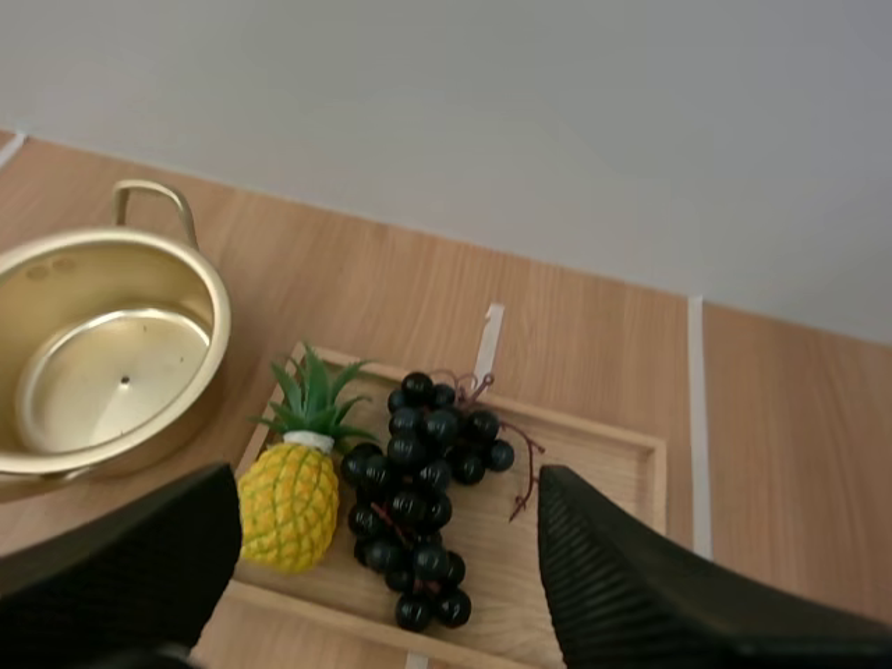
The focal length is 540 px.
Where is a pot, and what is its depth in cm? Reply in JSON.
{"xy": [116, 312], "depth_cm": 38.2}
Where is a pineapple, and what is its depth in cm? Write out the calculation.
Pixel: (289, 488)
Edges: (276, 567), (330, 378)
Apparent span = sqrt((330 - 276)**2 + (567 - 378)**2) = 197 px
Real span ~ 10.6 cm
Distance from the camera = focal length * real span / apparent span = 540 * 10.6 / 197 = 29.1 cm
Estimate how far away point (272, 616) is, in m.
0.305
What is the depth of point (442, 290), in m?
0.439
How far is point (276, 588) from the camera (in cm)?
30.6
